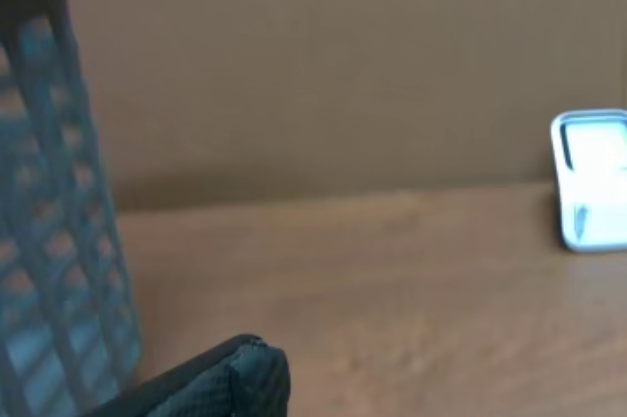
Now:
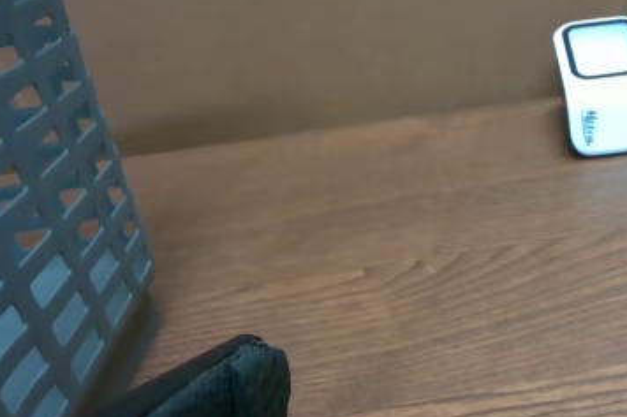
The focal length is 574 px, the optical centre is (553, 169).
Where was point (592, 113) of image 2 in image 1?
[584, 208]
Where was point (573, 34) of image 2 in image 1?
[569, 127]
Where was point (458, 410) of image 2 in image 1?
out of view
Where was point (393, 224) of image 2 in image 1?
[382, 310]
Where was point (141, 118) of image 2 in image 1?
[137, 175]
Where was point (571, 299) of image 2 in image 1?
[555, 408]
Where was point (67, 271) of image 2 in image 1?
[59, 369]
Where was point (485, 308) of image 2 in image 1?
[469, 412]
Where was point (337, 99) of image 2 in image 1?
[334, 169]
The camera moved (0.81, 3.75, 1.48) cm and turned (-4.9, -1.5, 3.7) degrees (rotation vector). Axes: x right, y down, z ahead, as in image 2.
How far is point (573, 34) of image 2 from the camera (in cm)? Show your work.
Same point in image 1: (569, 127)
Lens distortion: small
Without the rotation = (569, 127) rotated by (4.9, 1.5, -3.7) degrees = (580, 76)
Disparity in y = 76 − 34 = 42 px
Pixels from centre = 76 − 169 = -93 px
Depth = (focal length × move down − pixels from centre × move ahead) ÷ disparity = (574 × 3.75 − (-93) × 1.48) ÷ 42 = (2152.5 − (-137.64)) ÷ 42 = 2290.14 ÷ 42 = 54.5 cm
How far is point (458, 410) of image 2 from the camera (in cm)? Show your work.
Same point in image 1: out of view, so can't triangulate
Depth ≈ 28.8 cm
